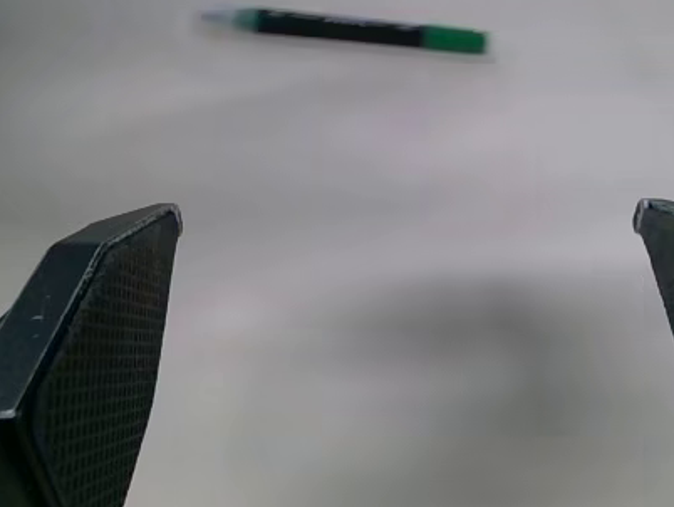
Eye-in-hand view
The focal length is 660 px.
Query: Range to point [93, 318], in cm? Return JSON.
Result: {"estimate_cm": 6.9}
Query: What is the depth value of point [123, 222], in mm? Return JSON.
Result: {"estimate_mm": 89}
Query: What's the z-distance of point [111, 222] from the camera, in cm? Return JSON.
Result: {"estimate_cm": 9.1}
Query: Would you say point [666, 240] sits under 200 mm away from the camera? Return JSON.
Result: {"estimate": true}
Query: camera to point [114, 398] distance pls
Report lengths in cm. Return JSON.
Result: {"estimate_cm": 7.4}
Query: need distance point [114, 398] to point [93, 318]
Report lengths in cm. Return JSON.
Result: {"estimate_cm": 1.1}
